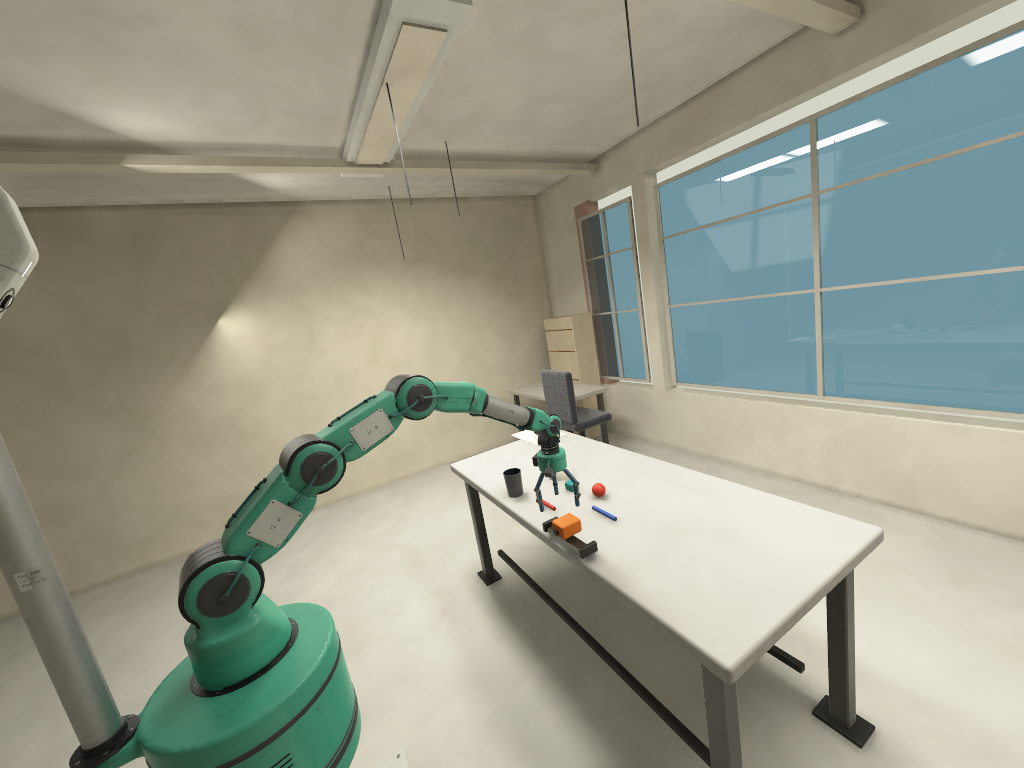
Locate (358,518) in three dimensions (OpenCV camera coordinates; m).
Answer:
(-1.422, 1.246, 3.688)

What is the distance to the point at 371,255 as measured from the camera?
410.6 cm

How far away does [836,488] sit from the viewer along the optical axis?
280.5 centimetres

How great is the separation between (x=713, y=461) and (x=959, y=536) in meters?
1.543

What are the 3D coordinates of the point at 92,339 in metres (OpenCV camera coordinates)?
(-3.326, -0.353, 3.156)

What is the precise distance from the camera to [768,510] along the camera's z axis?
1435mm

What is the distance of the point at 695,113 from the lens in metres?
3.034

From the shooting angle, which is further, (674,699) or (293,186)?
(293,186)

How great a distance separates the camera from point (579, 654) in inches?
74.25

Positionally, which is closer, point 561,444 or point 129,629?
point 561,444

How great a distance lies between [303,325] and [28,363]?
74.07 inches

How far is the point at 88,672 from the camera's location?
0.671 meters

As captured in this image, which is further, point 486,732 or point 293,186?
point 293,186

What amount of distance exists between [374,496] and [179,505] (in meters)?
1.629

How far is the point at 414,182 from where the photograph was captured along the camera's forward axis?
149.87 inches

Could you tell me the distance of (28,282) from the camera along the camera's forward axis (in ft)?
9.729

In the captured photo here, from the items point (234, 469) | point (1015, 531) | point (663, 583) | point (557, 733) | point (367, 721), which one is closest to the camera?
point (663, 583)

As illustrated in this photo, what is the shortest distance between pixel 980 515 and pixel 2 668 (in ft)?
19.318

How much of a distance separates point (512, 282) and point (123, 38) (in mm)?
3666

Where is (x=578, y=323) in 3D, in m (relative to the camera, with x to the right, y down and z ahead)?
(0.741, -0.674, 4.432)

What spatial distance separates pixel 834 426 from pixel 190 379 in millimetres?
5080

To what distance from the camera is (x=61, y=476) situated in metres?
3.133

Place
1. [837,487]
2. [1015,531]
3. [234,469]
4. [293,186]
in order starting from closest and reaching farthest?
[1015,531] → [837,487] → [293,186] → [234,469]
